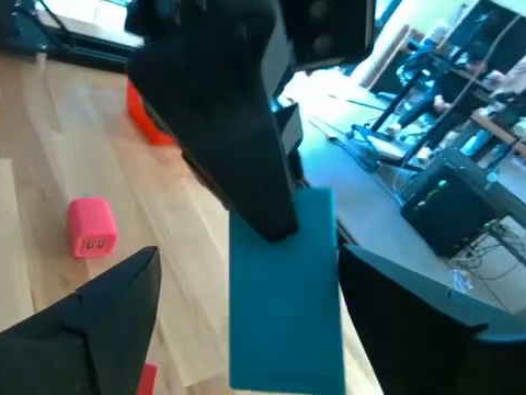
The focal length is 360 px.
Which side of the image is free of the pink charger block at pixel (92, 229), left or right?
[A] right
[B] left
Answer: [A]
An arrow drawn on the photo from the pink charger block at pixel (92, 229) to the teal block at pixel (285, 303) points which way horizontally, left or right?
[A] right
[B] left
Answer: [A]
